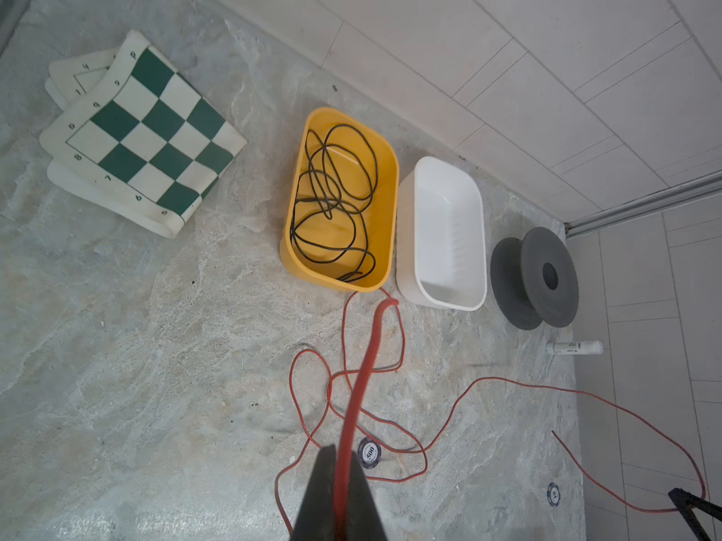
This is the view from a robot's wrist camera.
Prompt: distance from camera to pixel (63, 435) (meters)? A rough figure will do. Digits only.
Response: 0.26

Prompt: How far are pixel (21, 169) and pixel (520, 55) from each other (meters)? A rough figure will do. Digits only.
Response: 0.70

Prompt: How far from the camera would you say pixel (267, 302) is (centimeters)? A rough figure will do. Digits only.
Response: 40

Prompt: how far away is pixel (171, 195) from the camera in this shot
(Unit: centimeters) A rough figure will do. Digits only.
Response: 34

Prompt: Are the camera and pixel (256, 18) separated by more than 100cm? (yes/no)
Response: no

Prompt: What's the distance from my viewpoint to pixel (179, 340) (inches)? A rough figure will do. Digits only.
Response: 13

